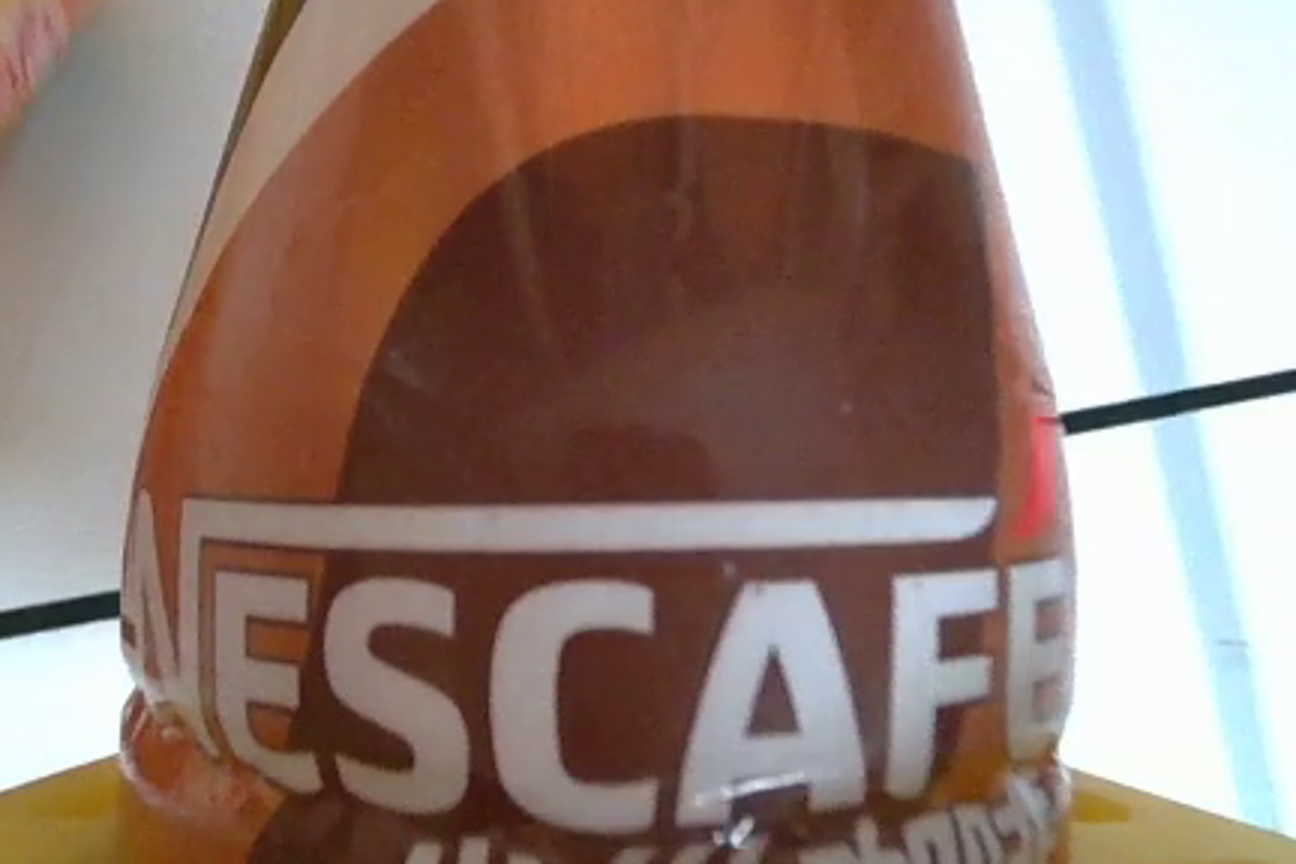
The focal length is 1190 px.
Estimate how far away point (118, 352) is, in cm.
17.6
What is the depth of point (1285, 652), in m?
0.203
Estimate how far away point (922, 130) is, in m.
0.064
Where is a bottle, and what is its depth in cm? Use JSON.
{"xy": [601, 541], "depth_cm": 5.5}
